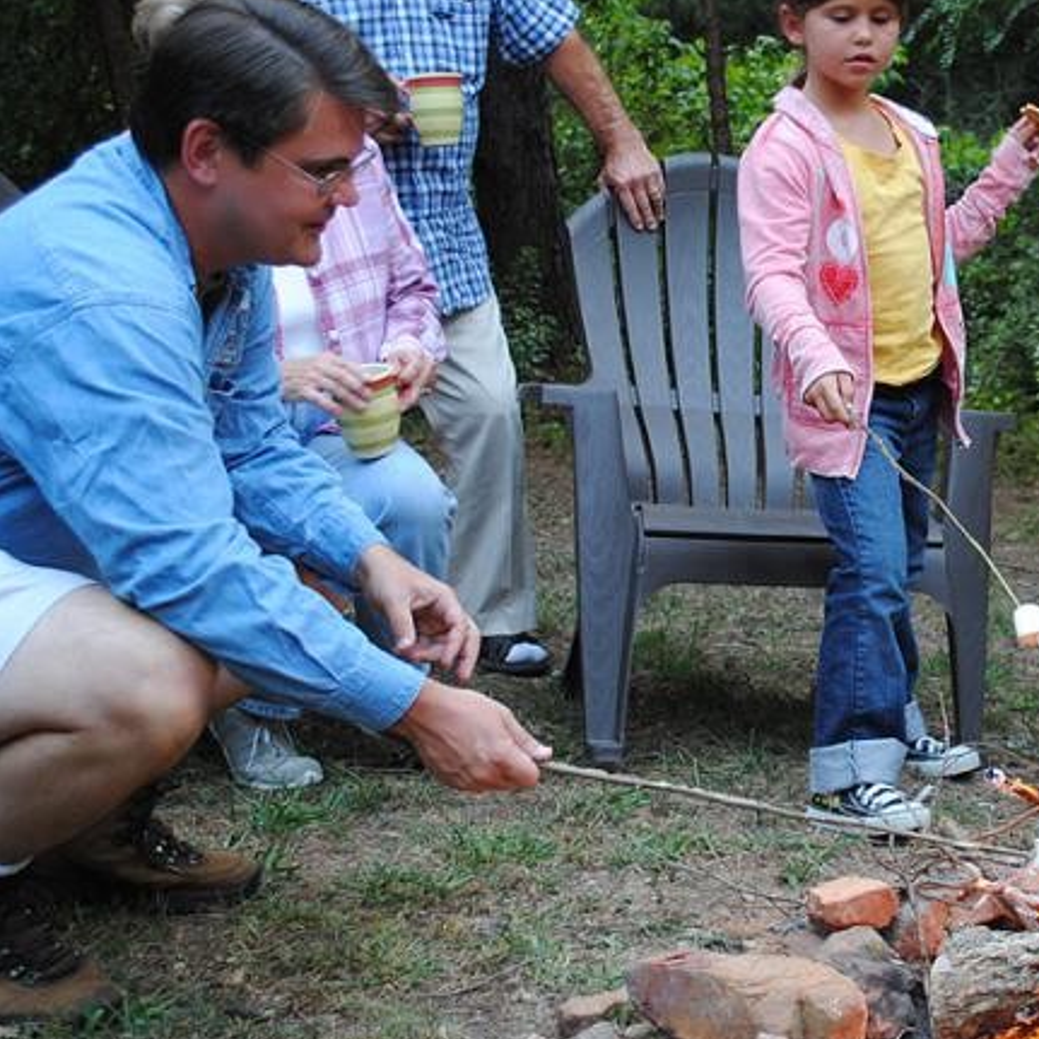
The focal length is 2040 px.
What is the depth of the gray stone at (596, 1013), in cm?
278.0
